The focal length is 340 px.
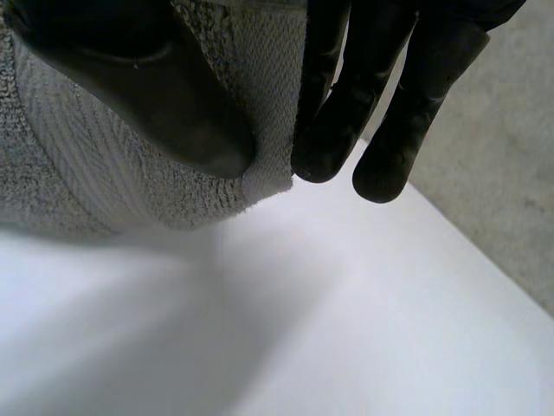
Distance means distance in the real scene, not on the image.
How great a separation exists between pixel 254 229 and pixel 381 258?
15.4 centimetres

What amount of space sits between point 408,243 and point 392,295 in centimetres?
13.2

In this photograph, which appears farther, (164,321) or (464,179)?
(464,179)

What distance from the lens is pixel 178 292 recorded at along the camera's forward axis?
208 millimetres

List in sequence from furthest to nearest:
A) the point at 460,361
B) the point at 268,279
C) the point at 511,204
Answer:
the point at 511,204
the point at 460,361
the point at 268,279

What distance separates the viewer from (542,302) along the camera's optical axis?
0.552 metres

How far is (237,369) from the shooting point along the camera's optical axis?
195mm

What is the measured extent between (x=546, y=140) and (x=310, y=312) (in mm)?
497

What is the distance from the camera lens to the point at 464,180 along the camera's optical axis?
584 mm

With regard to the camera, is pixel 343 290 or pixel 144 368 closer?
pixel 144 368

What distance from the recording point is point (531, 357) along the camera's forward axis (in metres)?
0.402

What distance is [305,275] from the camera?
0.275 metres

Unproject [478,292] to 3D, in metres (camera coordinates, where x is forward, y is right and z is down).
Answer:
(0.453, 0.273, 0.117)

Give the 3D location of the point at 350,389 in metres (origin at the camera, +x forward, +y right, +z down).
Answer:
(0.224, 0.050, 0.122)

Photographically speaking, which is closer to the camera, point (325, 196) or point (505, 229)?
point (325, 196)

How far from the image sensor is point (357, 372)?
237 millimetres

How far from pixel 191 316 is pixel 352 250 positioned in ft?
0.606

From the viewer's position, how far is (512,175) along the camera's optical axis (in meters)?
0.542

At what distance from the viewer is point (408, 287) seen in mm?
350

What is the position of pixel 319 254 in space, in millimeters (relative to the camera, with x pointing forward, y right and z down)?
(303, 41, 44)

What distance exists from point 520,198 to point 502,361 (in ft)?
0.987

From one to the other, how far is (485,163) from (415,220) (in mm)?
172

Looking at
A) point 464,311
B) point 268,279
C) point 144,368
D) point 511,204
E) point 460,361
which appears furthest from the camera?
point 511,204
